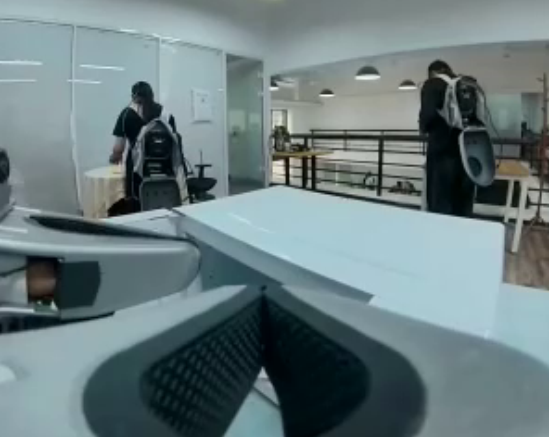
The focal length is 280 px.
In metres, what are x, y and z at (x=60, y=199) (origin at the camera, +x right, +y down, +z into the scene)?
(-2.242, -0.095, 2.523)

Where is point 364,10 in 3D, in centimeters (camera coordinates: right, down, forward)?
(122.4, -265.7, 287.4)

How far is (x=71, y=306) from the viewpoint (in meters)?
0.10

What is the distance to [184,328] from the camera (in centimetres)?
8.1

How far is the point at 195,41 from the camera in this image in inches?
120.78

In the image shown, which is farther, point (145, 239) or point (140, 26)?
point (140, 26)

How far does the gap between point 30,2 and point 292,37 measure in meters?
3.51

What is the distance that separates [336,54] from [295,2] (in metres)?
1.09

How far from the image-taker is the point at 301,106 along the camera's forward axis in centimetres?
473.3

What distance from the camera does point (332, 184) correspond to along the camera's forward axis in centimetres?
412.2

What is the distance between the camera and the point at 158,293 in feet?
0.43

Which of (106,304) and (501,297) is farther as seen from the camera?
(501,297)

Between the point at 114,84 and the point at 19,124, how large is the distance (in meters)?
1.09

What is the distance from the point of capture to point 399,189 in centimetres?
366.0

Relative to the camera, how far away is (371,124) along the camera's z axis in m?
4.32

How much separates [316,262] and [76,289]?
209 millimetres

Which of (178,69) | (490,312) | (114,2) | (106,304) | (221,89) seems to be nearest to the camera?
(106,304)

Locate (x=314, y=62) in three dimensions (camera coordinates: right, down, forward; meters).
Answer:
(0.611, -2.280, 3.638)

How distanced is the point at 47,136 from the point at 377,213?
3.15 metres

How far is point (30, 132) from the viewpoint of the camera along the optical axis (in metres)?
2.12

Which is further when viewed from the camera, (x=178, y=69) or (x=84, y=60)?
(x=178, y=69)

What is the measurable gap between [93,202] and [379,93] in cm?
431.0

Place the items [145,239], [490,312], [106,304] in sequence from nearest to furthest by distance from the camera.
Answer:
[106,304]
[145,239]
[490,312]
